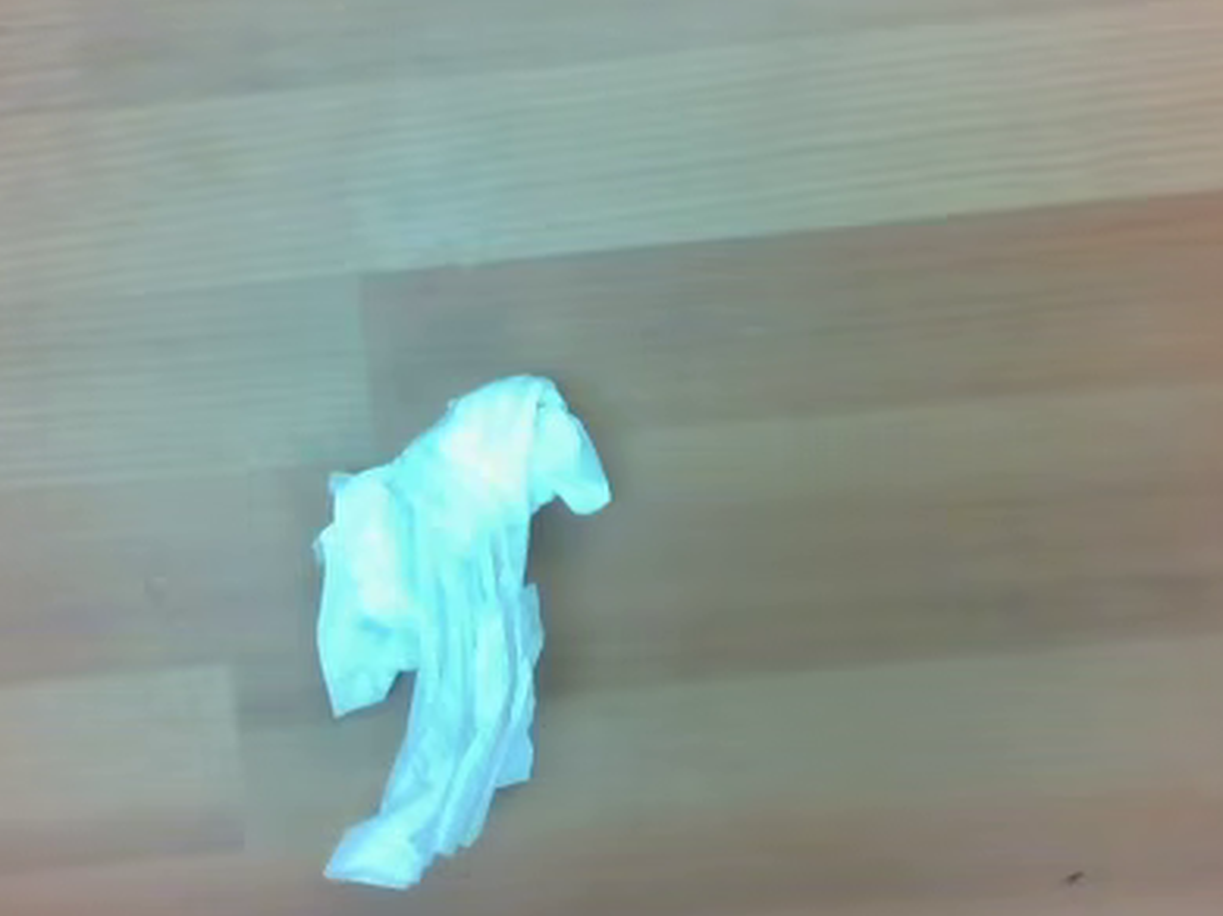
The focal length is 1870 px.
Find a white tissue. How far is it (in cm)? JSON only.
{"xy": [431, 597], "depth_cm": 42.3}
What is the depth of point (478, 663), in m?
0.423
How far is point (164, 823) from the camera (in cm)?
43.3
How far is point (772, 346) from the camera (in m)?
0.435
